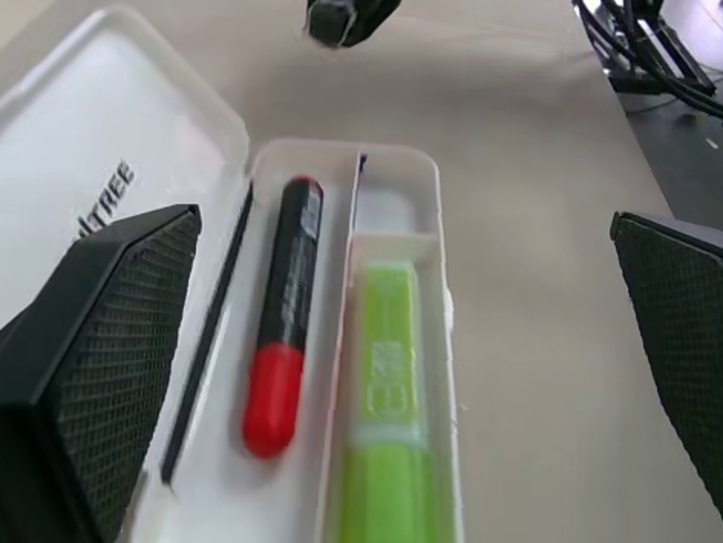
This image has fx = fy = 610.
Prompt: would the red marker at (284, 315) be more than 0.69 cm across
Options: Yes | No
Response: Yes

